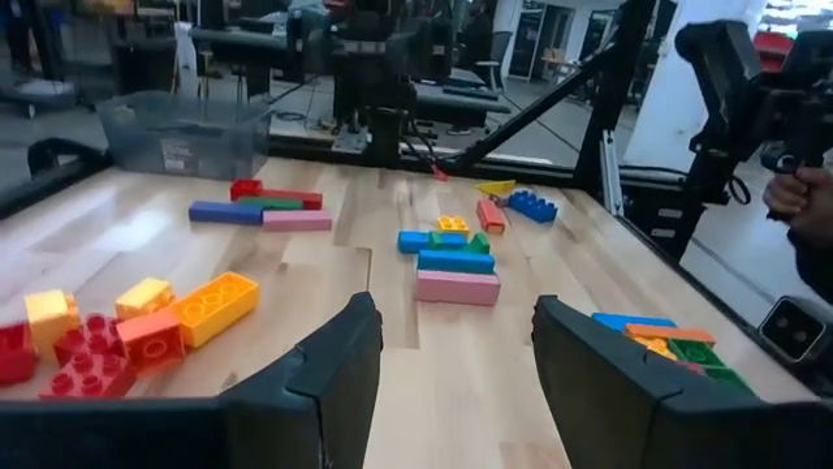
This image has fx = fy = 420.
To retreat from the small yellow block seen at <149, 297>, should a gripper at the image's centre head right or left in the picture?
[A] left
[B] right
B
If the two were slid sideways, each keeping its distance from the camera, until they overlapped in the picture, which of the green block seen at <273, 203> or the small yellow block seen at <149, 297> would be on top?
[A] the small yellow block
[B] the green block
A
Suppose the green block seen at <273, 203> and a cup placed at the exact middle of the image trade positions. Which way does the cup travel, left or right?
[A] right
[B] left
B
